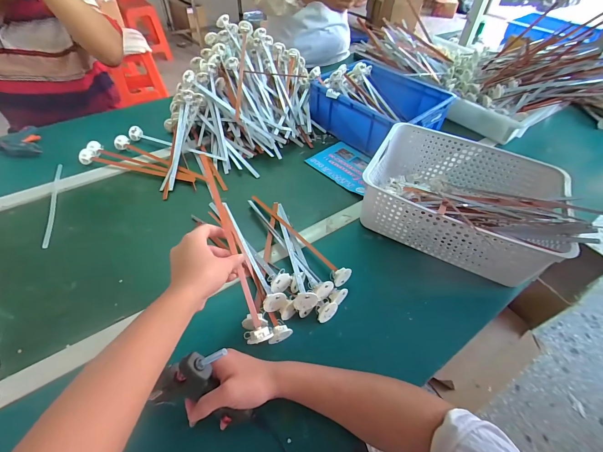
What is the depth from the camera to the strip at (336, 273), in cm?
58.7
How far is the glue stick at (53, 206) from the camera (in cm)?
64.0
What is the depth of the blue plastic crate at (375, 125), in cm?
84.0
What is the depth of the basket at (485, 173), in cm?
58.6
